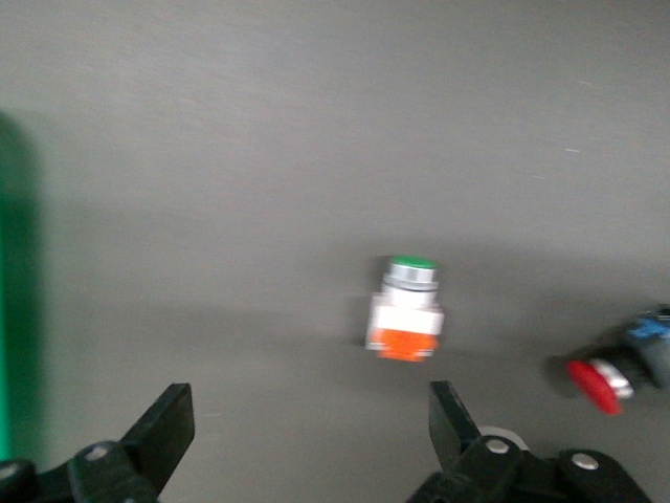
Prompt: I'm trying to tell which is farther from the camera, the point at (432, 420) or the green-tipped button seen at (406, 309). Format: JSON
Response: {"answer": "green-tipped button seen at (406, 309)"}

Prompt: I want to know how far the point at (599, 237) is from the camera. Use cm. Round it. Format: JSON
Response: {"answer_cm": 27}

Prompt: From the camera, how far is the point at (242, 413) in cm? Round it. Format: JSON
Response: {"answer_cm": 31}

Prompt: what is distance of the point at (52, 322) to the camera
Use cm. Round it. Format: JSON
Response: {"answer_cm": 29}

